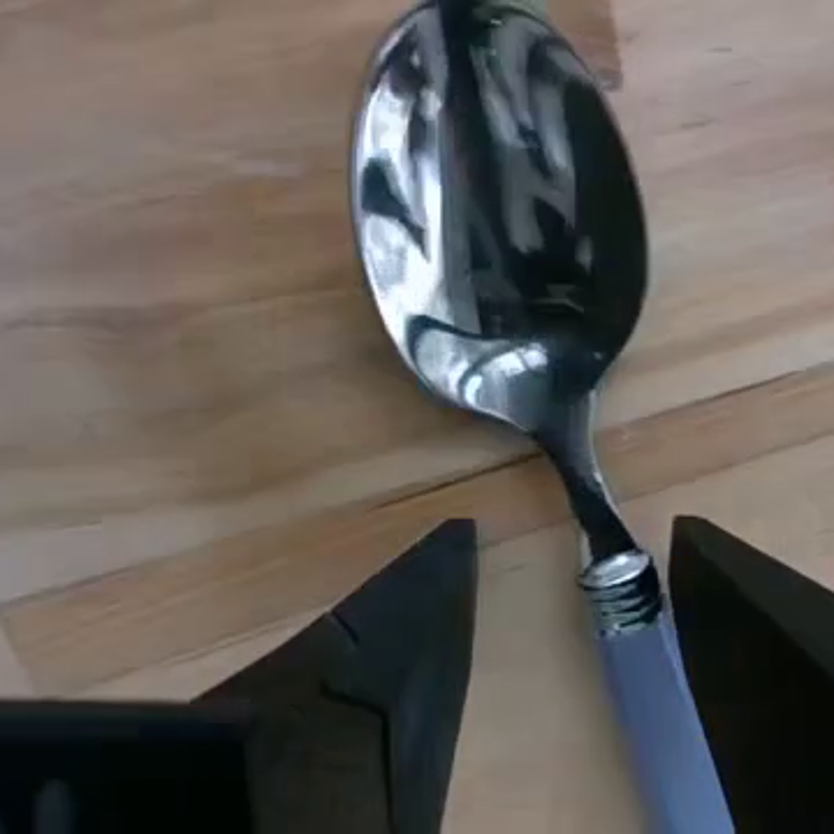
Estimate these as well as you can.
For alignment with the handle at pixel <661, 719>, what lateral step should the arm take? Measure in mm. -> 12 mm to the right
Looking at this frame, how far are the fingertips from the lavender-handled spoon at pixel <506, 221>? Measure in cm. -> 5.0 cm
